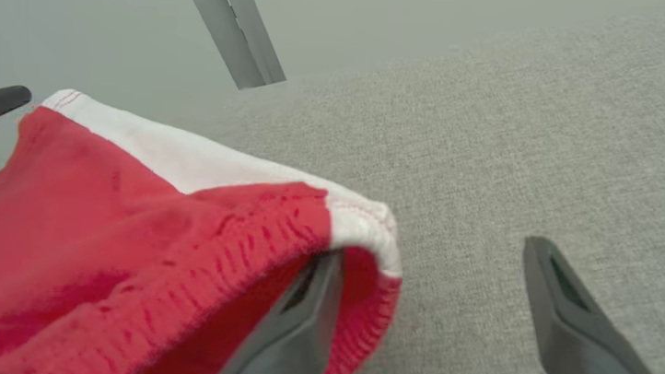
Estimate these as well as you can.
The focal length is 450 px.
**Question:** The surface at (75, 284) is how far from the camera?
**Answer:** 14.5 centimeters.

**Question:** The surface at (508, 354) is how far from the camera?
**Answer:** 12.5 centimeters.

**Question:** The surface at (491, 29) is how far from the camera?
**Answer:** 59.3 centimeters.

**Question:** The surface at (407, 63) is how far from the camera?
**Answer:** 31.9 centimeters.

